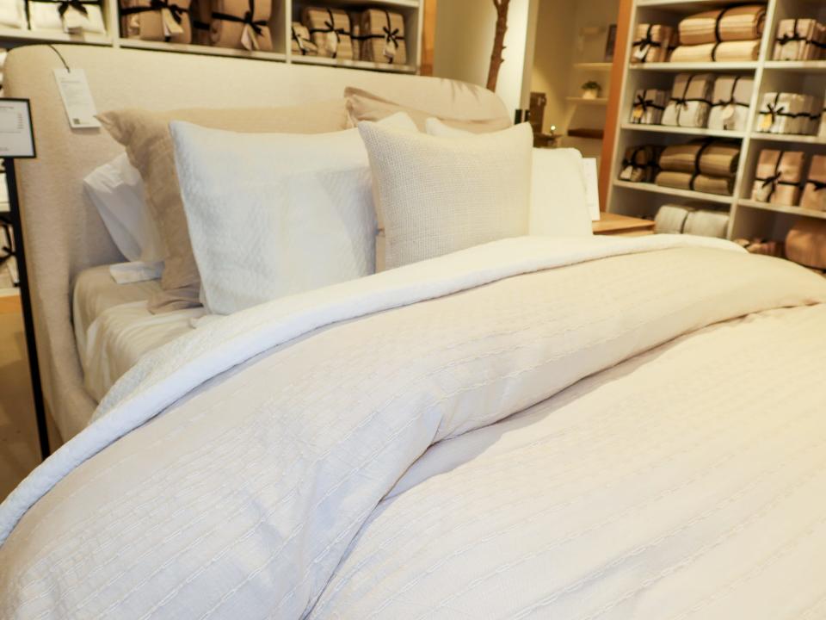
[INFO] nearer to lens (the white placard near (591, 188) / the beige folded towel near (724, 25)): The white placard.
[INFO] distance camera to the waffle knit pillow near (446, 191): 2.7 metres.
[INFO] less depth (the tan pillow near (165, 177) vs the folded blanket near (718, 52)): The tan pillow.
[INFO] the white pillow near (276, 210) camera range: 2.7 metres.
